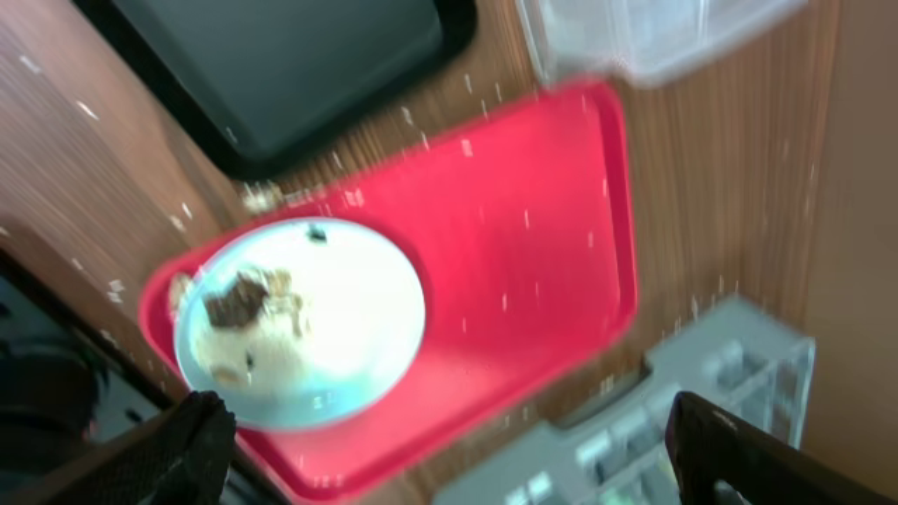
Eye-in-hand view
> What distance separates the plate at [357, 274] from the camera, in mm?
Maybe 361 mm.
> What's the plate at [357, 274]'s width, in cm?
Close to 18.8 cm.
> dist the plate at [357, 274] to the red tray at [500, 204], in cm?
Straight line: 13.5 cm.
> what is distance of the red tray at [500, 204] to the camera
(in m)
Close to 0.394 m.
